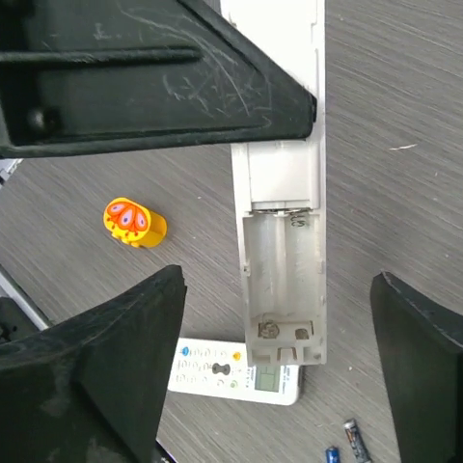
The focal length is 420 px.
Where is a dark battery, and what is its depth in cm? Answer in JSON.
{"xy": [352, 429], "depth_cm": 35.0}
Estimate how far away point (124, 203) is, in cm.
45.0
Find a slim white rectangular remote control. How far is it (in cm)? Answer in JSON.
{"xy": [212, 373], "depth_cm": 38.2}
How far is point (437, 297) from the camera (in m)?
0.364
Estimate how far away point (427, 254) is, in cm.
37.6
